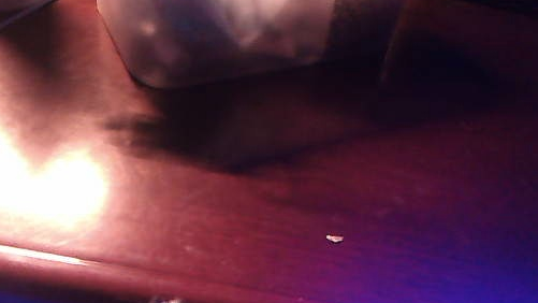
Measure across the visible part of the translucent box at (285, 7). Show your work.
Real size ≈ 22.8 cm
Endpoints: (100, 16), (401, 3)
Size in the image = sqrt((401 - 100)^2 + (16 - 3)^2) = 301 px
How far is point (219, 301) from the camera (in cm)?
21.0
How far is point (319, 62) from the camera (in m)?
0.367
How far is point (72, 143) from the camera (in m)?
0.281
